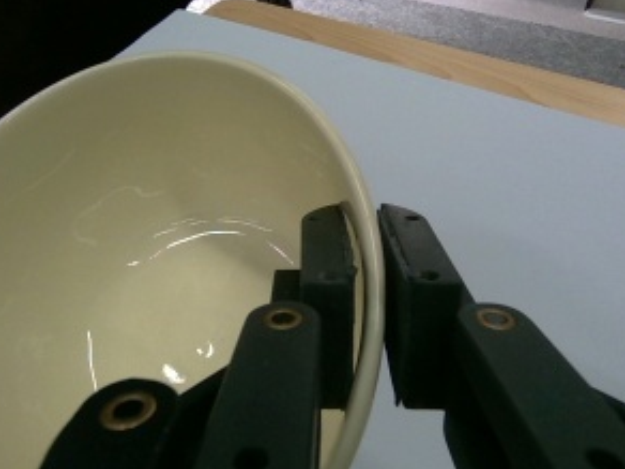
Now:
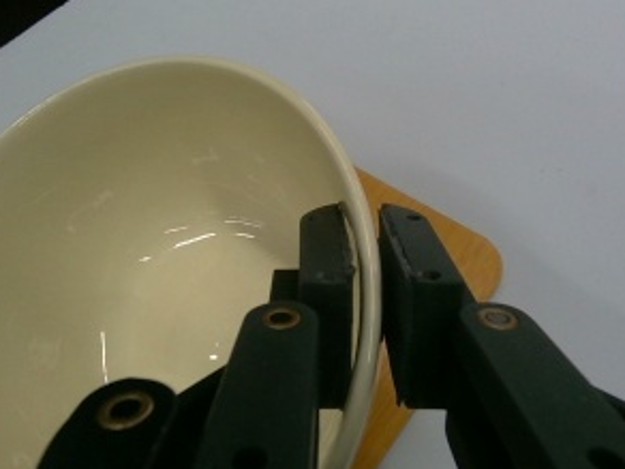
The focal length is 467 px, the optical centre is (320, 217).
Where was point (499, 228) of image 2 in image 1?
hidden
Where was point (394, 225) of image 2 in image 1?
on the gripper
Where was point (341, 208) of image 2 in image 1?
on the gripper
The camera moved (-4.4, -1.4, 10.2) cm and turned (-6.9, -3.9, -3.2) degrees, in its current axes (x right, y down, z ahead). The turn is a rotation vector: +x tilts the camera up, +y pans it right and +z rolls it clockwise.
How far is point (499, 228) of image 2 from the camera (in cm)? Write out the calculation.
In image 1: hidden, so can't triangulate
Depth by eye ≈ 16.9 cm
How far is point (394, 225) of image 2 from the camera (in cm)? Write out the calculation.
In image 1: it moves with the camera, so can't triangulate
Depth by eye ≈ 9.4 cm
